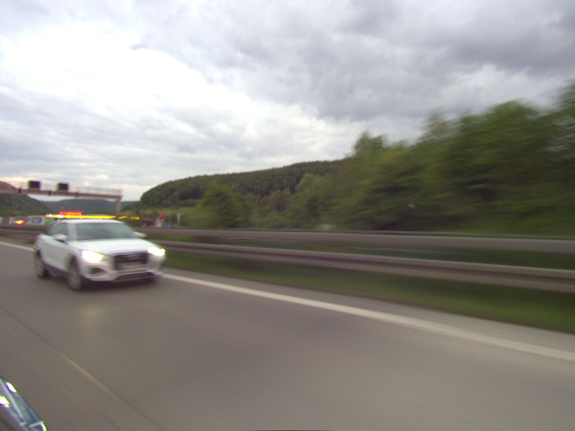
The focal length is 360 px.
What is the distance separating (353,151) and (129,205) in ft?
142

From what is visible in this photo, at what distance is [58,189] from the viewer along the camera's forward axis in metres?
55.7

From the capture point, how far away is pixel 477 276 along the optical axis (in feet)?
18.9

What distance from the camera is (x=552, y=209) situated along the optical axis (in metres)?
27.8

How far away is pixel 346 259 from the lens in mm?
7493

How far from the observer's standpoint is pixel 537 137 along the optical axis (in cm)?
3485

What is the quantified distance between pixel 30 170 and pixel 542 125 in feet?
213

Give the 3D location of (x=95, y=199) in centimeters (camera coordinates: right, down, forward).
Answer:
(-3217, -267, 6053)

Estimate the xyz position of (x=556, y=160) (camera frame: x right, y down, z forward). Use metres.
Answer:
(28.79, -5.74, 37.98)

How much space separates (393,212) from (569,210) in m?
14.9

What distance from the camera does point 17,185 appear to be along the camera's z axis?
52.6 meters

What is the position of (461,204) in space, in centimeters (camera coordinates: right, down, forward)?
(1662, -99, 3387)

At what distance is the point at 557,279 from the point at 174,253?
37.0 ft

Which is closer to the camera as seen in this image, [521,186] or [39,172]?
[521,186]

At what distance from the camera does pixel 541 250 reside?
18.7 feet

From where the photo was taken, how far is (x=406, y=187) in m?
39.4

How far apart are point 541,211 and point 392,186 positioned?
45.9 ft

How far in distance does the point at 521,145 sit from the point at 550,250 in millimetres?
32773

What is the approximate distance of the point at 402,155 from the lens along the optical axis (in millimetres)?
39949

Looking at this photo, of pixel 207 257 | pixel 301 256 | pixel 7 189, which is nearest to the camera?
pixel 301 256

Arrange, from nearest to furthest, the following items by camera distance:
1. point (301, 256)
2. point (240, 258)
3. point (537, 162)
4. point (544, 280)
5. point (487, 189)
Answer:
point (544, 280) < point (301, 256) < point (240, 258) < point (537, 162) < point (487, 189)

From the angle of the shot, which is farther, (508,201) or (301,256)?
(508,201)

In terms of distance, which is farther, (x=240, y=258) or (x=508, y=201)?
(x=508, y=201)
